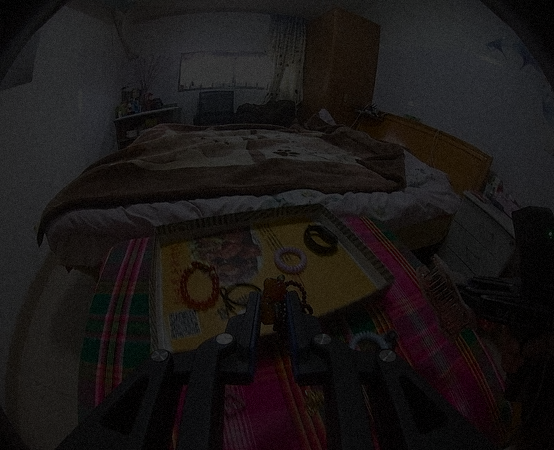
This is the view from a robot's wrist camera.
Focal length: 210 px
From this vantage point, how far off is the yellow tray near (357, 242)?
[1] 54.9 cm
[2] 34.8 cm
[2] 34.8 cm
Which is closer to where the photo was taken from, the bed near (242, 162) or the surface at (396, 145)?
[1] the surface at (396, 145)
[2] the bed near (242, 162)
[2] the bed near (242, 162)
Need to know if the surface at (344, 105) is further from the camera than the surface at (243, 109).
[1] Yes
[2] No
[2] No
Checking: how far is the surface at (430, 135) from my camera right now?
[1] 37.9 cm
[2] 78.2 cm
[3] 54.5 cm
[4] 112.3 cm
[4] 112.3 cm
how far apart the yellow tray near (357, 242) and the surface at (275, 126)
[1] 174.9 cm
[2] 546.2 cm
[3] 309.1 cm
[1] 174.9 cm
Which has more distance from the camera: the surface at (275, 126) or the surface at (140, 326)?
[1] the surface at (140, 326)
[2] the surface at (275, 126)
[2] the surface at (275, 126)
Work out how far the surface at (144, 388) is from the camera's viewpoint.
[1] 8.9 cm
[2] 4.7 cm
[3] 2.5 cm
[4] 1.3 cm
[2] 4.7 cm
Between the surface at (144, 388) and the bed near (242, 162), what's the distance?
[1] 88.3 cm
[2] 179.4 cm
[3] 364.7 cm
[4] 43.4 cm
[1] 88.3 cm
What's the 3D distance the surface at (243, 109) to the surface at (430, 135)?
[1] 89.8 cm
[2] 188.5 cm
[2] 188.5 cm
